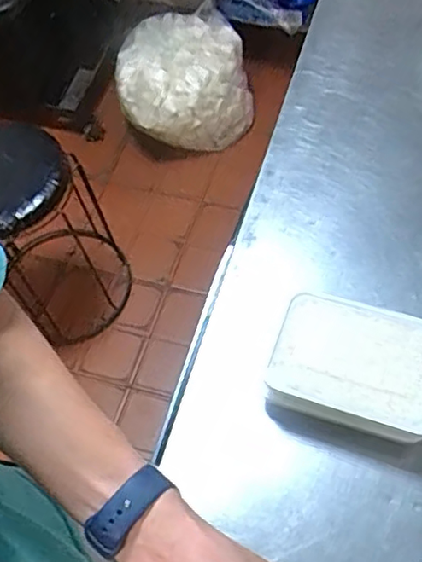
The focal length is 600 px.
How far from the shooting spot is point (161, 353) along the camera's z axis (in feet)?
5.053

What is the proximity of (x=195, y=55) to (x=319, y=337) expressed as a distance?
1.381 metres

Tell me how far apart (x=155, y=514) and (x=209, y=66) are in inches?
60.53

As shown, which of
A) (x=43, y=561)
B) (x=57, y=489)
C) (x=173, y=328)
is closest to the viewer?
(x=57, y=489)

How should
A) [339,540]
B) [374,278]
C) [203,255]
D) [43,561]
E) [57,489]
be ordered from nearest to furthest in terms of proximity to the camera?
[57,489] < [43,561] < [339,540] < [374,278] < [203,255]

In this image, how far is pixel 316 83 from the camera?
2.828ft

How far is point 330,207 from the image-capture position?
2.406 feet

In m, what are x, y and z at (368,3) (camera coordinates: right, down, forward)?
(0.250, -0.437, 0.968)

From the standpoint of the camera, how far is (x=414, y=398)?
0.540m

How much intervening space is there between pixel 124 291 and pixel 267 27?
93.6 cm

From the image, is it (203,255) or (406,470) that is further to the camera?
(203,255)

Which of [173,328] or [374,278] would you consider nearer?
[374,278]

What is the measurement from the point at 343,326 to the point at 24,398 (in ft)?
1.054

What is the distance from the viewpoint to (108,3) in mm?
1914

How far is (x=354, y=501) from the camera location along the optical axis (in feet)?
1.799

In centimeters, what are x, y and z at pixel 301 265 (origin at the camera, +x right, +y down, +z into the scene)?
(10.6, -1.7, 69.4)

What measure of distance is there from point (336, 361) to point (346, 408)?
0.048m

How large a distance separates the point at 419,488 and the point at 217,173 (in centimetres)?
145.5

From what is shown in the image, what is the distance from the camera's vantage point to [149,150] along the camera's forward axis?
2.007 metres

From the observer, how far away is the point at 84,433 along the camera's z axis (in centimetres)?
37.2

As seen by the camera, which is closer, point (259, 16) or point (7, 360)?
point (7, 360)

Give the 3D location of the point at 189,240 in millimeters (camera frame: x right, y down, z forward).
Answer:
(-62, -117, 1758)

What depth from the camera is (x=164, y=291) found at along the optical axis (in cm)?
164.0
